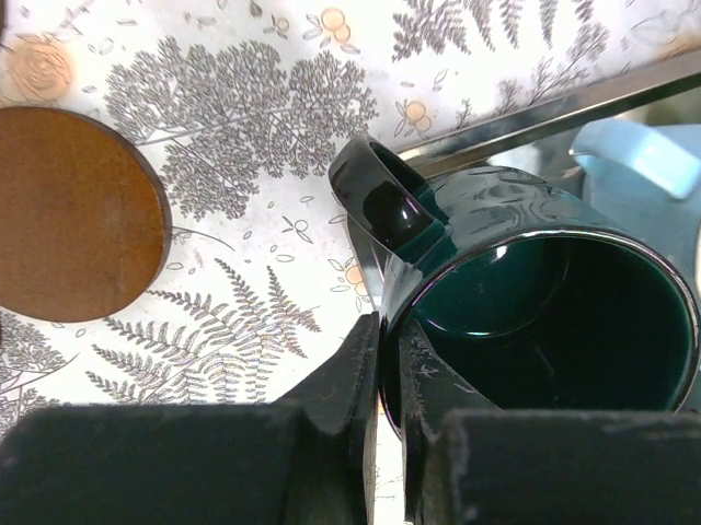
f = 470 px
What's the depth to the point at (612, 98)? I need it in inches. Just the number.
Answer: 9.3
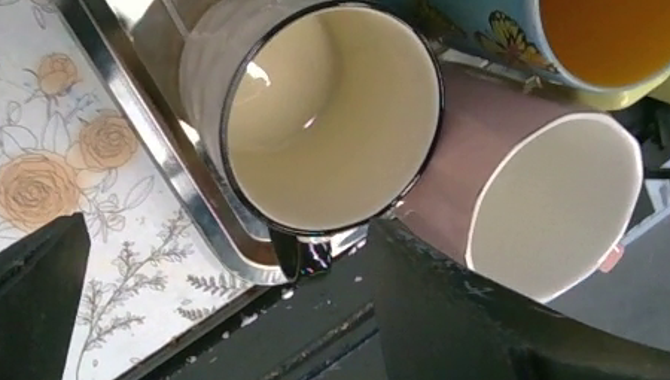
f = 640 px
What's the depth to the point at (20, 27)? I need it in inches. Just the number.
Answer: 9.9
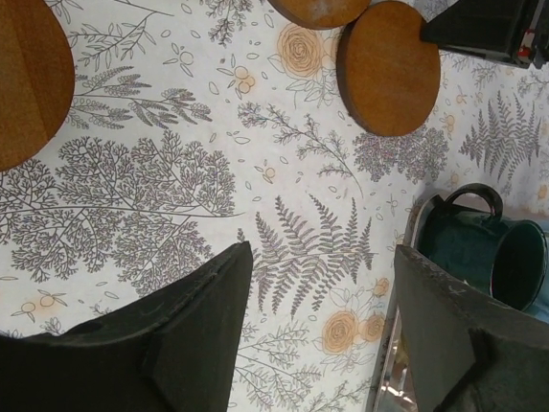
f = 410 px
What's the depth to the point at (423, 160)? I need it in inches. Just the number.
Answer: 14.8
